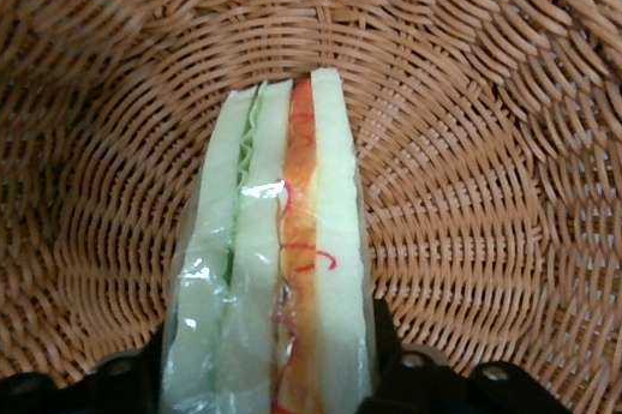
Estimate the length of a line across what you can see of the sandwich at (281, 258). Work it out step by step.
True size ≈ 5.7 cm
Edges: (174, 258), (366, 258)
Size in the image = 366 − 174 = 192 px
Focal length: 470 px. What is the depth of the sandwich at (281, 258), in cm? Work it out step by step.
Distance from the camera = focal length × true size ÷ size in the image = 470 × 5.7 ÷ 192 = 14.0 cm
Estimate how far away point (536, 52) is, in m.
0.178
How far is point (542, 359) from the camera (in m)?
0.204
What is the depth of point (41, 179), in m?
0.194
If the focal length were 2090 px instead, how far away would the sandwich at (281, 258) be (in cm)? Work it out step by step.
Distance from the camera = focal length × true size ÷ size in the image = 2090 × 5.7 ÷ 192 = 62.0 cm
